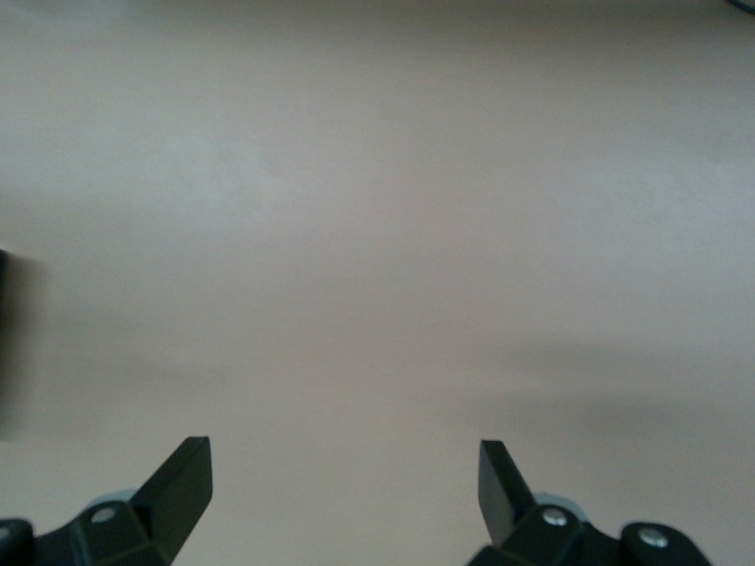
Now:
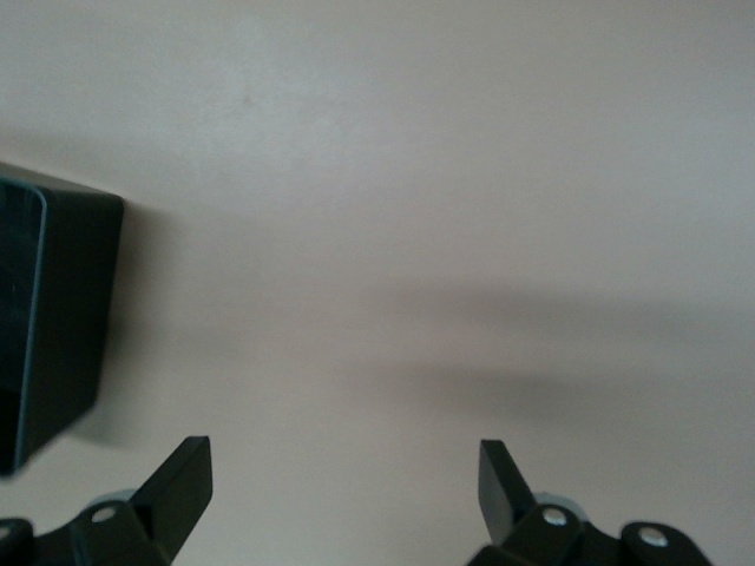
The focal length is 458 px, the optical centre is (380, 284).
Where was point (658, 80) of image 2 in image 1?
[359, 163]
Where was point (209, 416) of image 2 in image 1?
[75, 412]
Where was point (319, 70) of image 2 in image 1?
[140, 165]
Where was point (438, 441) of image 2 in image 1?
[239, 421]
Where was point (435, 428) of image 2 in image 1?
[236, 411]
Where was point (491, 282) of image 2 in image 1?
[264, 302]
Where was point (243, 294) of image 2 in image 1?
[97, 319]
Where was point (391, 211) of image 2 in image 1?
[193, 257]
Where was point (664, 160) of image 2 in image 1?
[370, 215]
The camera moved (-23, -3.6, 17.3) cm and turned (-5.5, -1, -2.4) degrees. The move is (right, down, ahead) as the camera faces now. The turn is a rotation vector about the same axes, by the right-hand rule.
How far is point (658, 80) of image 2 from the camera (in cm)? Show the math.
Match in image 1: (359, 163)
Lens distortion: small
With the camera's turn undone = (359, 163) rotated by (5.5, 1, 2.4) degrees = (373, 114)
Shift in x = 373 - 658 = -285 px
Pixels from centre = 373 - 380 = -7 px
Depth = (focal length · move right - pixels from centre · move ahead) / shift = (458 · (-23) - (-7) · 17.3) / (-285) = (-10534 - (-121.1)) / (-285) = -10412.9 / (-285) = 36.5 cm
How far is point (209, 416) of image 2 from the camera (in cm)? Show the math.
Match in image 1: (75, 412)
Lens distortion: small
With the camera's turn undone = (75, 412) rotated by (5.5, 1, 2.4) degrees = (88, 352)
Shift in x = 88 - 209 = -121 px
Pixels from centre = 88 - 380 = -292 px
Depth = (focal length · move right - pixels from centre · move ahead) / shift = (458 · (-23) - (-292) · 17.3) / (-121) = (-10534 - (-5051.6)) / (-121) = -5482.4 / (-121) = 45.3 cm
